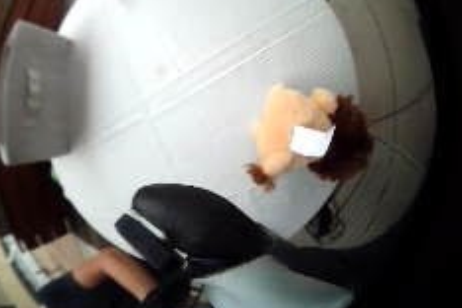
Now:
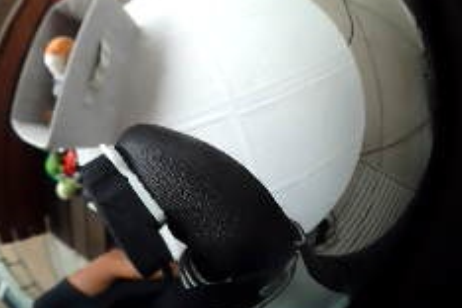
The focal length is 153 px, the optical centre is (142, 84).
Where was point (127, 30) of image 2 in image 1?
[57, 50]
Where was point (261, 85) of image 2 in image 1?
[176, 84]
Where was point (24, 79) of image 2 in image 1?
out of view
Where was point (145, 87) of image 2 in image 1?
[78, 101]
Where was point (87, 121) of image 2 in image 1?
[33, 140]
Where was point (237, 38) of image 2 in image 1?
[149, 29]
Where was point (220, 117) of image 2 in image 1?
[135, 126]
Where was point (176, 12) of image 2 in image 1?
[98, 16]
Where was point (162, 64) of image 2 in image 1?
[88, 75]
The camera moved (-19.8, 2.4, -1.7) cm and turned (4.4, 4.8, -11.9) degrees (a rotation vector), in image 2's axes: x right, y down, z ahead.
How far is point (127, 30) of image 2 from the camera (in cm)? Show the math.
Match in image 1: (57, 50)
Lens distortion: too large to triangulate
Depth: about 37.7 cm
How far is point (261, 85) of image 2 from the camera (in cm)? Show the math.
Match in image 1: (176, 84)
Lens distortion: too large to triangulate
Depth: about 24.5 cm
